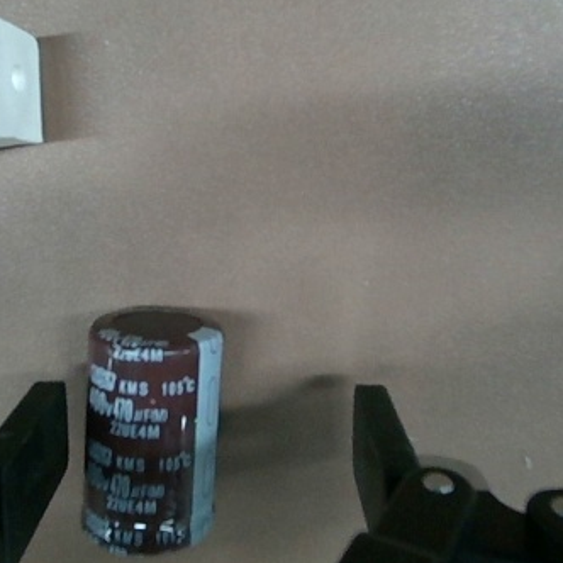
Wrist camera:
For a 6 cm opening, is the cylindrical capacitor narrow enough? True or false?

true

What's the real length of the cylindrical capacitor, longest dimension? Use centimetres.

About 5.2 cm, I think.

